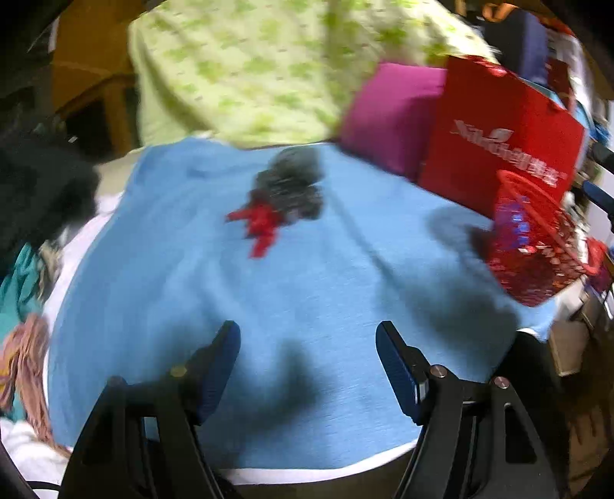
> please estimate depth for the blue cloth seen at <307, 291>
27.0cm.
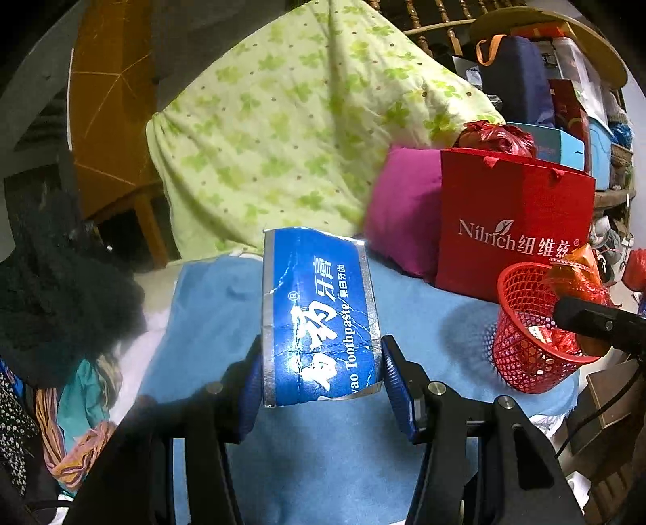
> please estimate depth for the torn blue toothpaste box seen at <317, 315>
10.9cm.
